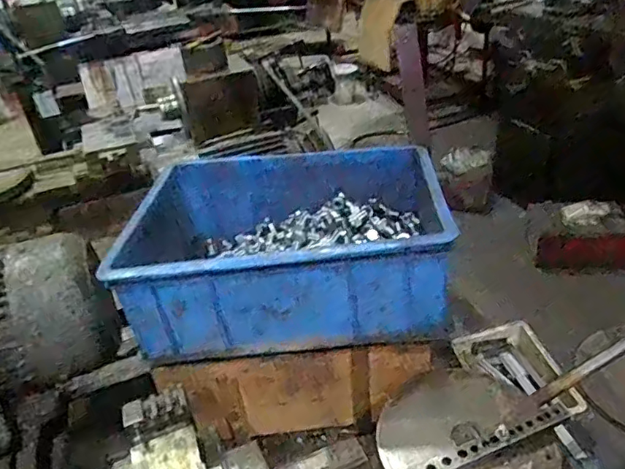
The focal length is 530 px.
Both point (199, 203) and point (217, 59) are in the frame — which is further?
point (217, 59)

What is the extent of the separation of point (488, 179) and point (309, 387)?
2.071 meters

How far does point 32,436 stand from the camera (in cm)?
69.2

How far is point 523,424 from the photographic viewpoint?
55.0 cm

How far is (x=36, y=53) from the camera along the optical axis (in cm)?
249.6

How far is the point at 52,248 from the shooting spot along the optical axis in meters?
0.709

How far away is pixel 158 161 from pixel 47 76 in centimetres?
171.2

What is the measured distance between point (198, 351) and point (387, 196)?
0.374 m

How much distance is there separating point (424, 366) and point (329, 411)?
6.13 inches

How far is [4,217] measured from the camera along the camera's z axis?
4.318 feet

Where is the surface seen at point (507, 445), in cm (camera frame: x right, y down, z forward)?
(20.1, 21.9, 53.5)

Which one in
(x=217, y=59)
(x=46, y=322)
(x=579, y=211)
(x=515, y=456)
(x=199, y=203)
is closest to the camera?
(x=515, y=456)

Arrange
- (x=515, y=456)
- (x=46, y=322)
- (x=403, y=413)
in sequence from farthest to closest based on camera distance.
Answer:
(x=46, y=322), (x=403, y=413), (x=515, y=456)

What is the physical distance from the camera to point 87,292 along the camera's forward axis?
0.696 m

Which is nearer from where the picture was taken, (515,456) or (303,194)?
(515,456)

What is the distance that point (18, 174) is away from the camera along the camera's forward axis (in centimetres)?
132.0

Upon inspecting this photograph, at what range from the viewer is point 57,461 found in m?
0.767

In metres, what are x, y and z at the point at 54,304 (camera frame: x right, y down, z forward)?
(-0.313, 0.085, 0.666)

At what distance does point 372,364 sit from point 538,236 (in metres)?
1.860

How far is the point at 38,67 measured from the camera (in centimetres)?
253.9

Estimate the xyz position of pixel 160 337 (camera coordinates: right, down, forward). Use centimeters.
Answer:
(-17.9, 12.2, 63.9)

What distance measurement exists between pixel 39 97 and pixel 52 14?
15.29 inches

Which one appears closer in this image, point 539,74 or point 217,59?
point 217,59
